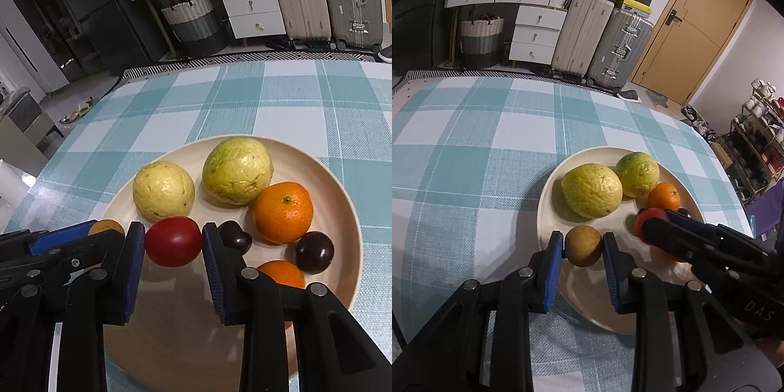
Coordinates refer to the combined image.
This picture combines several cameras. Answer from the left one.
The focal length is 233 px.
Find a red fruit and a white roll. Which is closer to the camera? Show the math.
Red fruit: pixel (173, 242), depth ≈ 11.4 cm
White roll: pixel (5, 183), depth ≈ 44.5 cm
Depths: 11.4 < 44.5
Closer to the camera: red fruit
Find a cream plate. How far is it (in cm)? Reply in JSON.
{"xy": [347, 199], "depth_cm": 11.4}
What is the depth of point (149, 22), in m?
1.60
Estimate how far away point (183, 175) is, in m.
0.17
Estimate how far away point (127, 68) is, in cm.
194.9
